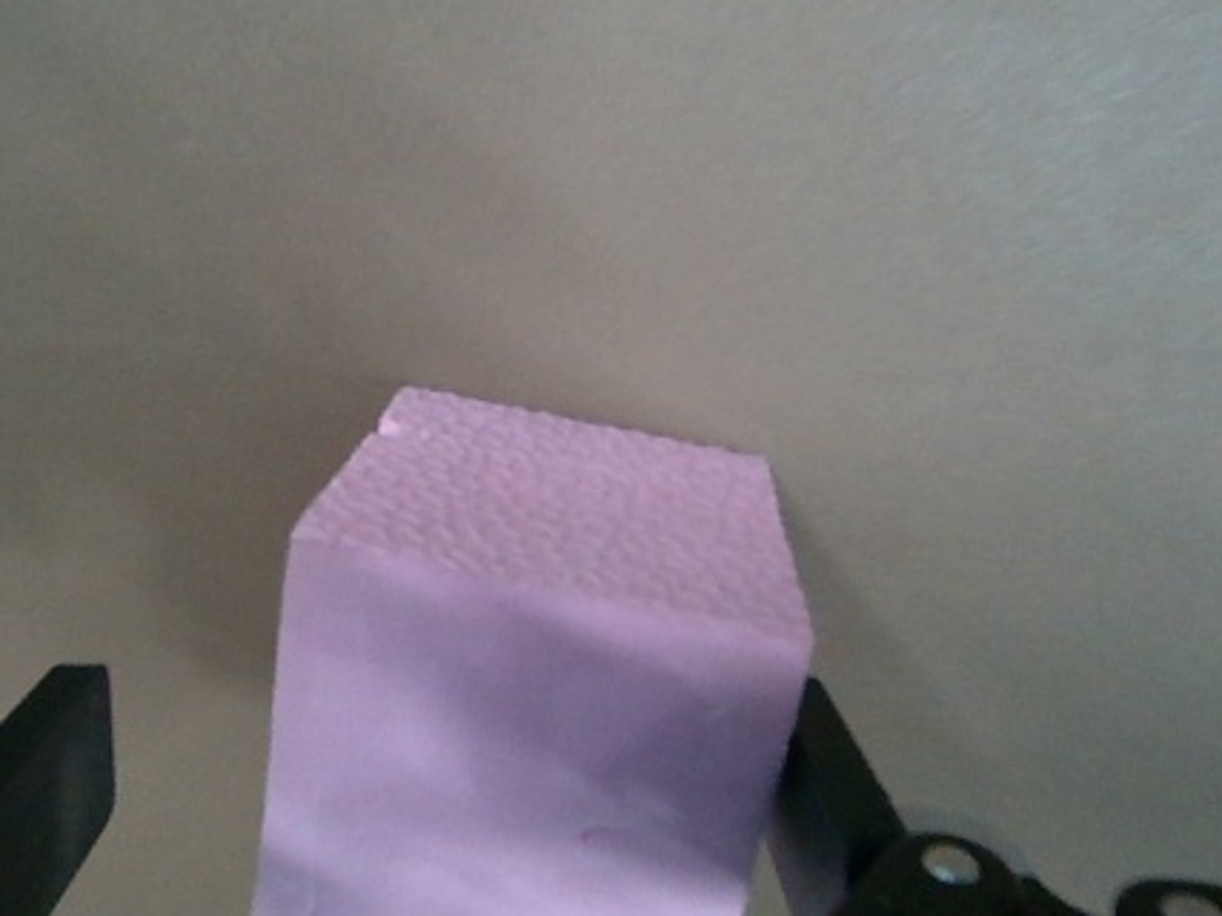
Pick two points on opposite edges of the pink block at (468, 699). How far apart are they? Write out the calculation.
Real span ≈ 5.8 cm
Edges: (278, 680), (788, 731)
Span in the image = √((788 − 278)² + (731 − 680)²) = 513 px
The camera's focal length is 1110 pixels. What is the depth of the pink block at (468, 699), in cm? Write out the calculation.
Depth = focal length × real span ÷ span in the image = 1110 × 5.8 ÷ 513 = 12.5 cm
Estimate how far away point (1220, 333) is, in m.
0.16
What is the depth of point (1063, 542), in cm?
17.2
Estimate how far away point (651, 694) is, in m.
0.12
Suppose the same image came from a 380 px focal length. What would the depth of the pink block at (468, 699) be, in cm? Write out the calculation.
Depth = focal length × real span ÷ span in the image = 380 × 5.8 ÷ 513 = 4.3 cm
